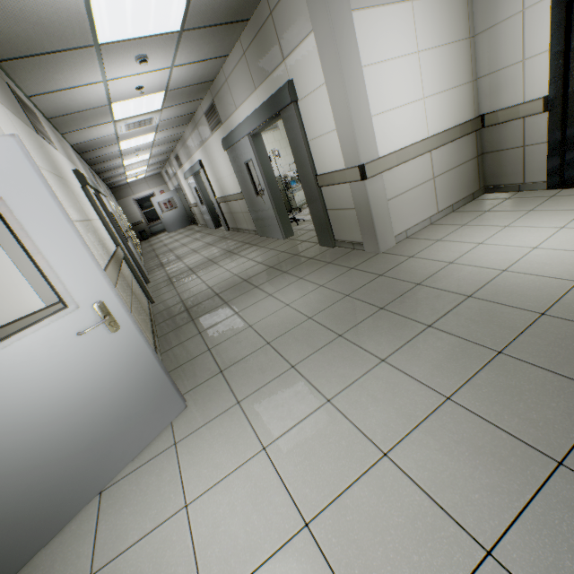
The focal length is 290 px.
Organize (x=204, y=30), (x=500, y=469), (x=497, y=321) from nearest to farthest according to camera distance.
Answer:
(x=500, y=469) → (x=497, y=321) → (x=204, y=30)

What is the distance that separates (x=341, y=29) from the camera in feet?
9.61

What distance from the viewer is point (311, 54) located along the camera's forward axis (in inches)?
129

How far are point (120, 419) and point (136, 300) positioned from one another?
227 centimetres

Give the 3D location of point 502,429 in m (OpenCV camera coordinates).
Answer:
(1.05, 0.69, 1.40)

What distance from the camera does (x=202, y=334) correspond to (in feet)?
11.2

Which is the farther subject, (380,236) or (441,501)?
(380,236)

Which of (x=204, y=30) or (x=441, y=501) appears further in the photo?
(x=204, y=30)

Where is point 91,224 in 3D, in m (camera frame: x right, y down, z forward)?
(-2.40, -0.77, 3.53)

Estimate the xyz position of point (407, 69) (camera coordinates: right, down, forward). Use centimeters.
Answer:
(145, -261, 344)

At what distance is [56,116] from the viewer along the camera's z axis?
15.2 feet

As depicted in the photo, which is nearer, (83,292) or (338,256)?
(83,292)

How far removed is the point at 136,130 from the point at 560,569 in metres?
9.00

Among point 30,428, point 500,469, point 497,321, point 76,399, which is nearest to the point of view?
point 500,469

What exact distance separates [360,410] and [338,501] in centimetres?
52

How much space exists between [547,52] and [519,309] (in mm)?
3416

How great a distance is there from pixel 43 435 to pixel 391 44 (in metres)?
4.71

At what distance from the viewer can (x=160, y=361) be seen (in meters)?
2.17

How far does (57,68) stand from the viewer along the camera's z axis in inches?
134

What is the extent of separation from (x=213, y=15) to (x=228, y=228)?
21.5 ft

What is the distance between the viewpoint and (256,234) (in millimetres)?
7766

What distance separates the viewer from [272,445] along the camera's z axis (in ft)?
5.73

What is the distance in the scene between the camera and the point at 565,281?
86.0 inches
